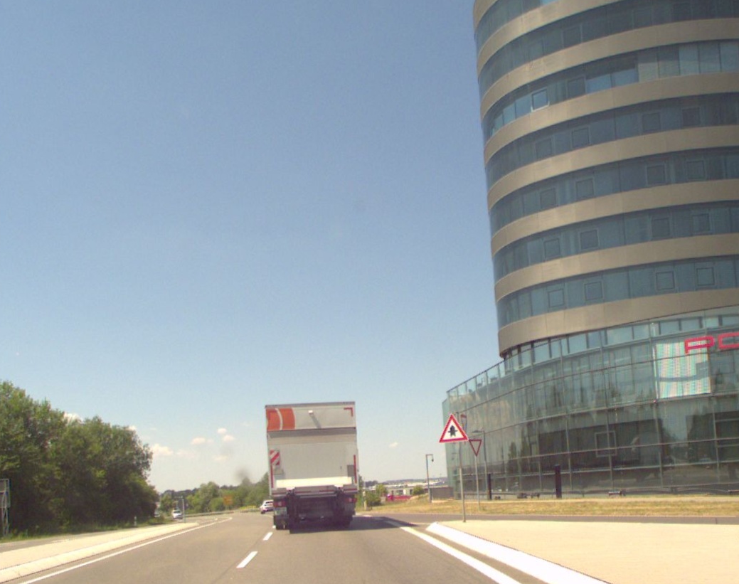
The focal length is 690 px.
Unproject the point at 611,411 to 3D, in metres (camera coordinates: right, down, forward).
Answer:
(13.18, 6.41, 37.43)

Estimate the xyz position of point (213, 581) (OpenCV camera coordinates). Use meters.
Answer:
(-2.35, 4.25, 9.69)

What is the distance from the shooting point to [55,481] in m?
57.7

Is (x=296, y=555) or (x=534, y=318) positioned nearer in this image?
(x=296, y=555)

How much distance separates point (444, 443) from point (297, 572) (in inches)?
334

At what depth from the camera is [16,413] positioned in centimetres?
5151

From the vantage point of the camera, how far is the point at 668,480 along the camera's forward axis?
3500cm

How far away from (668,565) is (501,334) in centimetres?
4425

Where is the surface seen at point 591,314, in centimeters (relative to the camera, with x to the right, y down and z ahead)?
(1475, 162, 4717)

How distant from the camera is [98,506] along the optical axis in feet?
228

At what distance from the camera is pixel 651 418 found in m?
35.9

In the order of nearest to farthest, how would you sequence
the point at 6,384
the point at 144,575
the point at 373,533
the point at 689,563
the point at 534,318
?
the point at 689,563 → the point at 144,575 → the point at 373,533 → the point at 534,318 → the point at 6,384

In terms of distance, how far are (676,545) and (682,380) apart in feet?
87.8

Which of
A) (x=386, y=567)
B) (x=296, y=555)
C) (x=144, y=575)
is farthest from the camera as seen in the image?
(x=296, y=555)

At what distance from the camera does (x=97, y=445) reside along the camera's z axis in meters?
62.4

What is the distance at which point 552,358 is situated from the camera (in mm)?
40468

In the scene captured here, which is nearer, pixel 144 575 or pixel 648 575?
pixel 648 575

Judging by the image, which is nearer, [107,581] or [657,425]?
[107,581]

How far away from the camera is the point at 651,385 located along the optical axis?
119 ft

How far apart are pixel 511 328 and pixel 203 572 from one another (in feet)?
138

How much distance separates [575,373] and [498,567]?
31001mm

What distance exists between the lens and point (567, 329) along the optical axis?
47.7 meters

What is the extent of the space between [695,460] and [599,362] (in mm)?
7105
